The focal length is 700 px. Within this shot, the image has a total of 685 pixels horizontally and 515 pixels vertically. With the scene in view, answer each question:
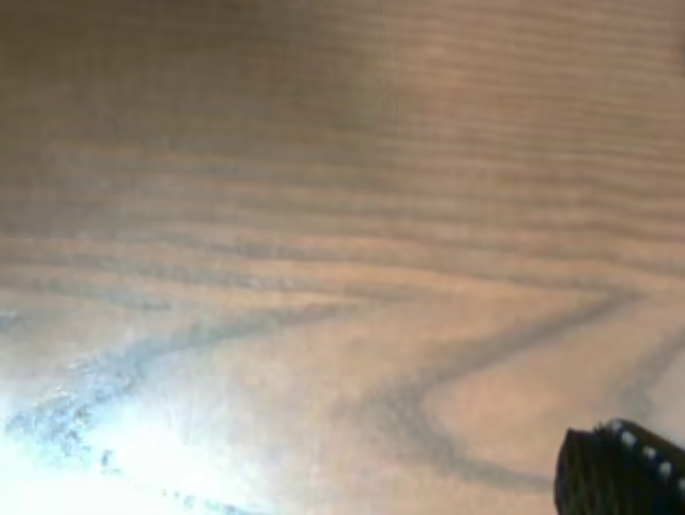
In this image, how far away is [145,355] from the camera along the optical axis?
0.21 meters

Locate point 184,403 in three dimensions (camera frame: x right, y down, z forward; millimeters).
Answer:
(-49, 45, 217)

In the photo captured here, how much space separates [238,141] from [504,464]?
0.493 ft

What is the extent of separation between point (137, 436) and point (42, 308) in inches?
1.93

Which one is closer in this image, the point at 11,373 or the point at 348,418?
the point at 11,373

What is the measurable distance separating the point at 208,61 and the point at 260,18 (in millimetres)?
22

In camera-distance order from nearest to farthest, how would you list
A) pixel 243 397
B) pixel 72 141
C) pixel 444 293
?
pixel 72 141, pixel 243 397, pixel 444 293

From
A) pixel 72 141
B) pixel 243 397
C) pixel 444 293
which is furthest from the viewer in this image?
pixel 444 293

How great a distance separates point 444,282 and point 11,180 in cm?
14.5

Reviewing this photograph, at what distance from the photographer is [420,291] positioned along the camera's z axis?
24.5 cm

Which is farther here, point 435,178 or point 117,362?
point 435,178

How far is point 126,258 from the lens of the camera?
0.20 m

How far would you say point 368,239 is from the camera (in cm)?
23.6

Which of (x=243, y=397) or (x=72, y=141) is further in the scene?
(x=243, y=397)

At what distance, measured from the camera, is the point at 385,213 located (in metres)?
0.24

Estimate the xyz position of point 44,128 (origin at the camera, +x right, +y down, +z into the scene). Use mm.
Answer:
(-86, -37, 191)

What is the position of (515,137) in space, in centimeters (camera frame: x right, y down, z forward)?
(5.9, -4.2, 25.4)

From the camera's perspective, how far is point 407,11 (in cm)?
23.3

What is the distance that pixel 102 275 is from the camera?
202 millimetres

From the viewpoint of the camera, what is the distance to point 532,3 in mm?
251

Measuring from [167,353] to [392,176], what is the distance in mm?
93

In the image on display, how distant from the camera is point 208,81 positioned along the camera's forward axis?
0.21m

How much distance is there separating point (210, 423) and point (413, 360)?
0.07 metres
